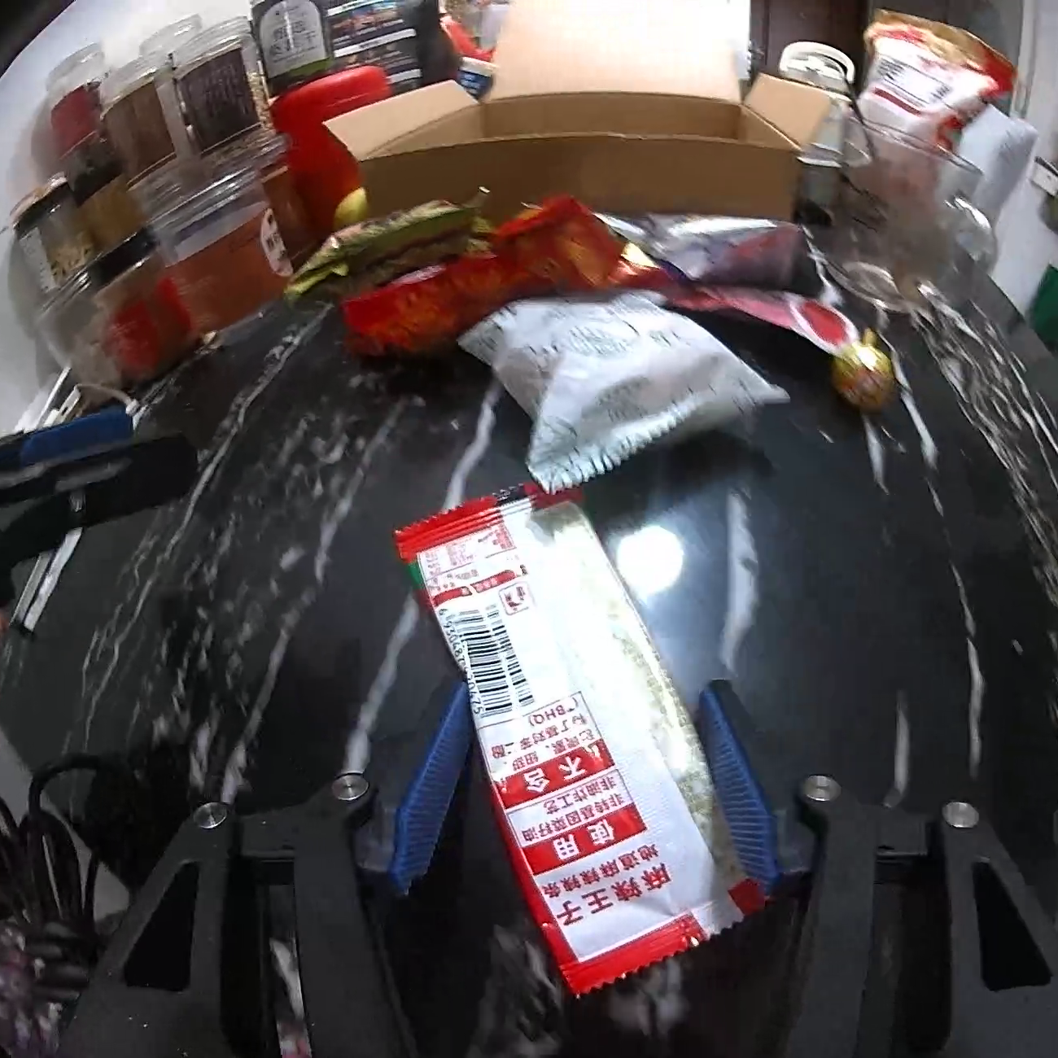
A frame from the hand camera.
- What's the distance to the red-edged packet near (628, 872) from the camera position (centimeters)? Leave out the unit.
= 9.9
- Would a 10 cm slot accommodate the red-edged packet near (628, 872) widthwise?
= yes
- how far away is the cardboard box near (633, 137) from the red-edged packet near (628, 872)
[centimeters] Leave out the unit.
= 27.5
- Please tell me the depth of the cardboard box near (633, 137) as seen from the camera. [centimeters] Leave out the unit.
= 17.0
